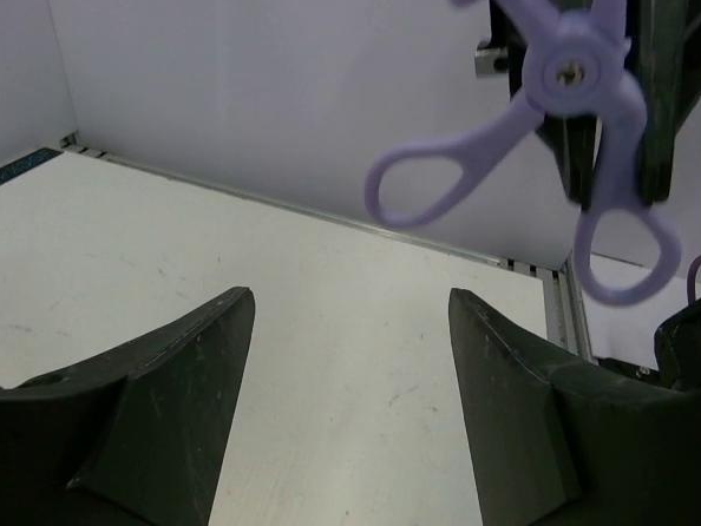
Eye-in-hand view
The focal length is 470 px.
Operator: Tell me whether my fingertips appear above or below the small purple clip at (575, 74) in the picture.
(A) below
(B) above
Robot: A
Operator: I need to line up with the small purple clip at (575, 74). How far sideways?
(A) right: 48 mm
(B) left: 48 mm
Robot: A
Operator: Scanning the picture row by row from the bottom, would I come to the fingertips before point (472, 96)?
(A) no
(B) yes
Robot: B
